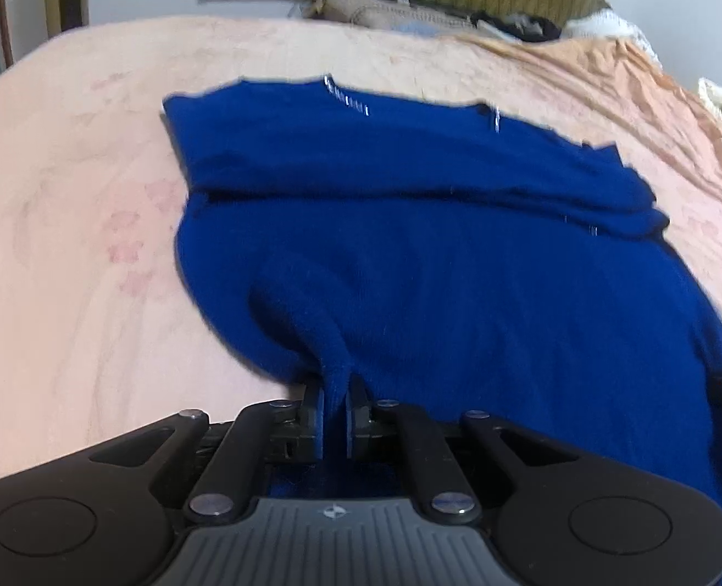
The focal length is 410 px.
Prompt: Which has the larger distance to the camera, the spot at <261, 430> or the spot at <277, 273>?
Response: The spot at <277, 273>

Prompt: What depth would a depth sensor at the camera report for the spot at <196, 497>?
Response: 60 millimetres

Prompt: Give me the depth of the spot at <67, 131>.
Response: 258 millimetres

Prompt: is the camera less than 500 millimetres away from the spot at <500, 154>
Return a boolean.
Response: True

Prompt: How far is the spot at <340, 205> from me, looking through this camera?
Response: 248 millimetres

